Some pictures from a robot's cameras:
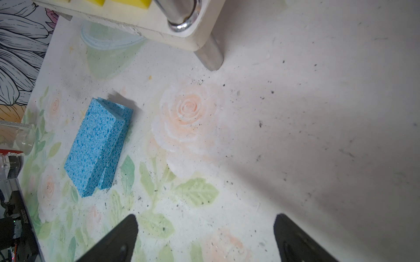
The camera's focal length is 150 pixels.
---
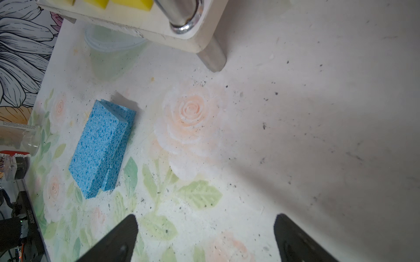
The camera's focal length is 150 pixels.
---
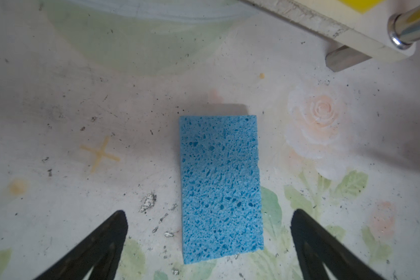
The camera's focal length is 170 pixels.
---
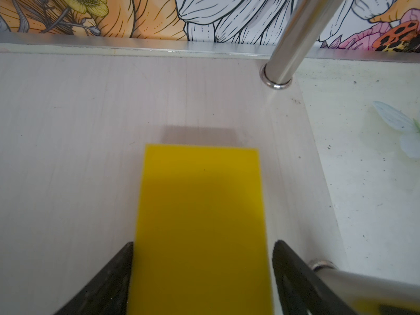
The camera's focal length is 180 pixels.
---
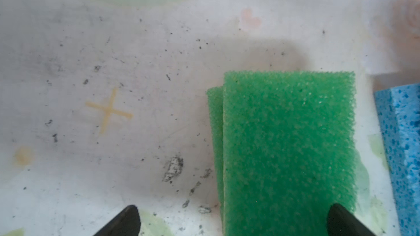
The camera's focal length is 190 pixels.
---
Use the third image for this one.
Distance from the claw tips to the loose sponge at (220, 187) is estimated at 2.5 in.
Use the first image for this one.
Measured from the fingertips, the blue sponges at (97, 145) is 7.5 in away.
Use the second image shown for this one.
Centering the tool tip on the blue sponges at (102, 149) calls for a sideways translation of 5.6 in left.
